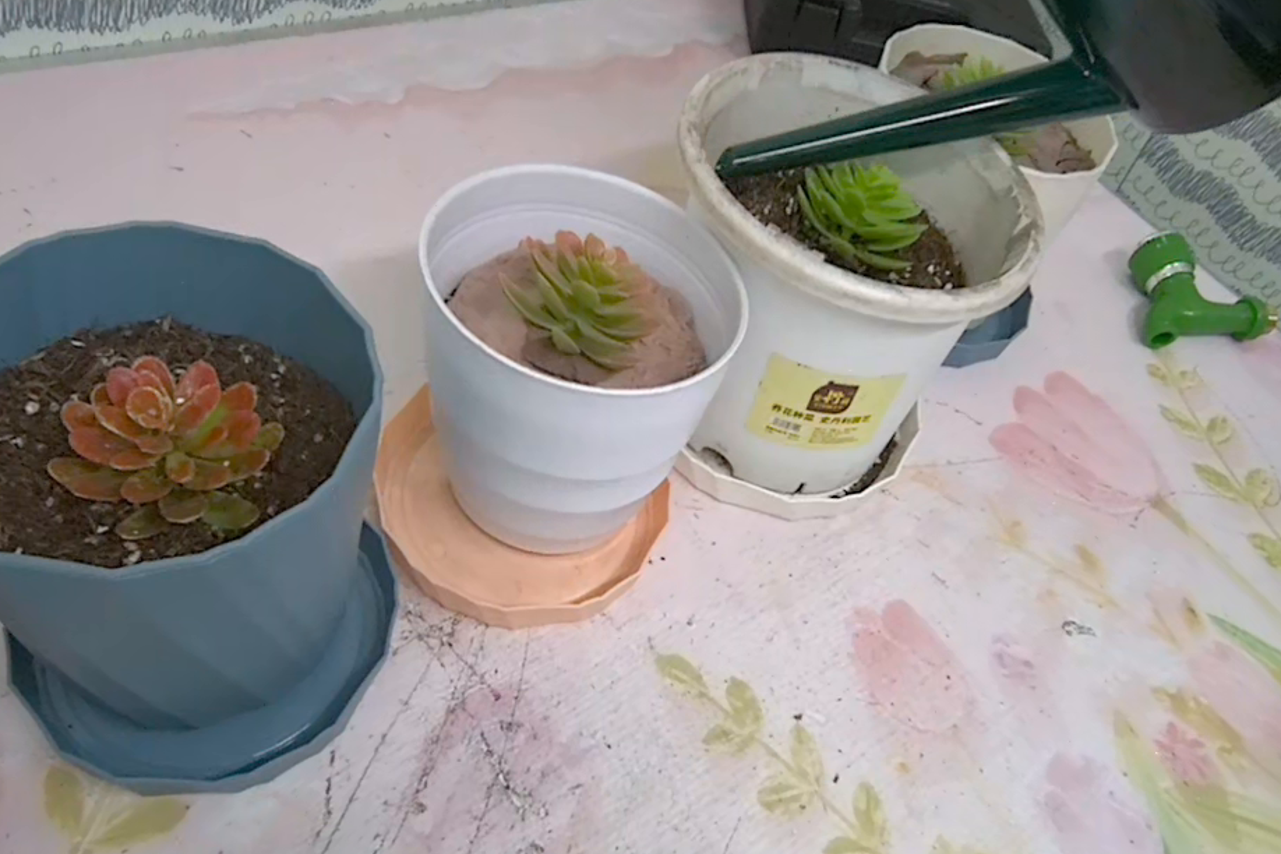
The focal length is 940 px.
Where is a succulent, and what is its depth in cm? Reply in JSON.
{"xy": [169, 438], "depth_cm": 29.4}
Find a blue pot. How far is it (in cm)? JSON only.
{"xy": [197, 637], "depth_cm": 27.9}
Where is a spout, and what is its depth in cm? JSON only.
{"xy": [1164, 264], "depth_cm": 65.3}
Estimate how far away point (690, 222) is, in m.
0.395
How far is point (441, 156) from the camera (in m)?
0.584
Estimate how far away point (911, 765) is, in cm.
41.2
